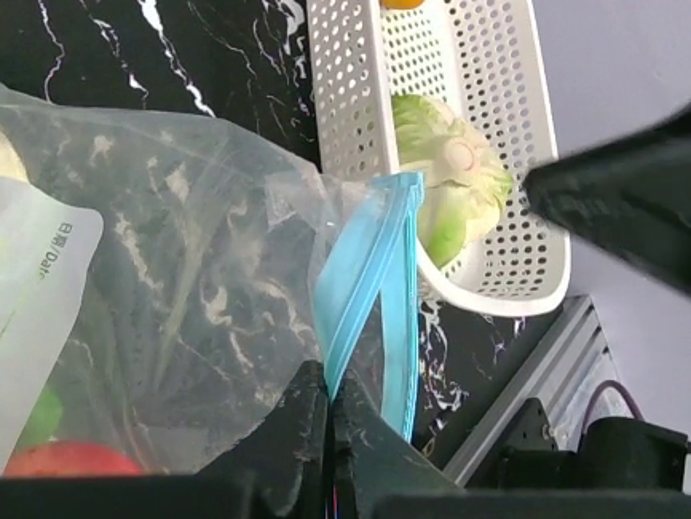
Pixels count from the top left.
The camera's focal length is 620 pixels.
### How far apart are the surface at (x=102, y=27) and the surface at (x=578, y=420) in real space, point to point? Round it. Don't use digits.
sixty centimetres

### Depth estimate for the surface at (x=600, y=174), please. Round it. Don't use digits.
twenty-three centimetres

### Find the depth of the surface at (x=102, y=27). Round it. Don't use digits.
thirty-six centimetres

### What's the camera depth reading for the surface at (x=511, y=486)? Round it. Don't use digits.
fifty-one centimetres

